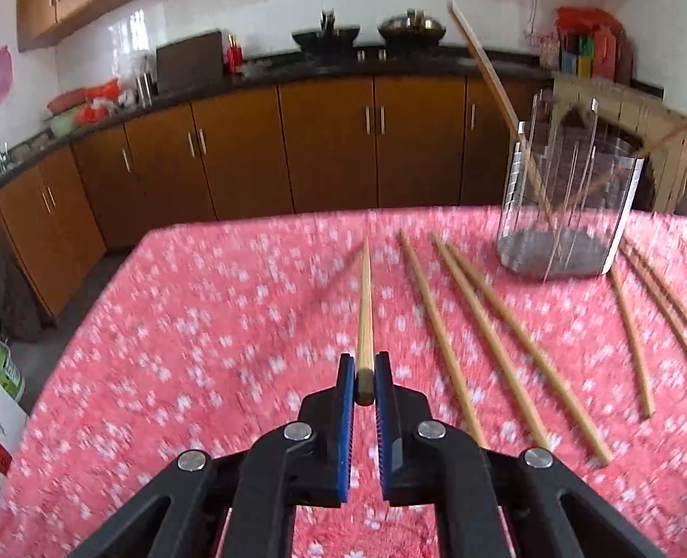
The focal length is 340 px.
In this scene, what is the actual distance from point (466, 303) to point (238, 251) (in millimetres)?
238

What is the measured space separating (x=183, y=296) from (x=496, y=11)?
6.504 ft

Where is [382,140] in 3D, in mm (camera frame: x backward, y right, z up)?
(-1272, 146, 545)

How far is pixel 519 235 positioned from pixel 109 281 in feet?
5.444

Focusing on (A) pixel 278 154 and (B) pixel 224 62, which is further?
(B) pixel 224 62

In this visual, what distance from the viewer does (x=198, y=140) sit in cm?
124.8

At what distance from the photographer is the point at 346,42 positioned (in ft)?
3.950

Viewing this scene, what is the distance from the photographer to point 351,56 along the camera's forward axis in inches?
49.54

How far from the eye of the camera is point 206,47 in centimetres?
138.7

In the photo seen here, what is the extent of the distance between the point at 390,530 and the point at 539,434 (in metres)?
0.103

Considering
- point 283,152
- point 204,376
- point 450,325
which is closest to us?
point 204,376

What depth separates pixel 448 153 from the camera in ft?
4.254

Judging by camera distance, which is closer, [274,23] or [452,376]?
[452,376]

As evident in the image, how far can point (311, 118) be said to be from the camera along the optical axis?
1.217 meters

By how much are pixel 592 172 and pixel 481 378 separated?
0.664 feet

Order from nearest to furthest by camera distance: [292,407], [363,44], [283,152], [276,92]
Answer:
1. [292,407]
2. [276,92]
3. [283,152]
4. [363,44]

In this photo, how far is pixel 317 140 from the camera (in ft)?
4.171

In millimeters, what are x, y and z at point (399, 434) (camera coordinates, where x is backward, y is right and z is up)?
(-73, 13, -36)

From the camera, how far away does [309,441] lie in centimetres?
7.1

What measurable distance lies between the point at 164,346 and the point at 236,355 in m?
0.070

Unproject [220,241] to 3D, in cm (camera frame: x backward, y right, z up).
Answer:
(-38.1, -14.3, 4.3)

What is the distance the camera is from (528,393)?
0.196m

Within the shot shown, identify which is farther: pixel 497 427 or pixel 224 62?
pixel 224 62
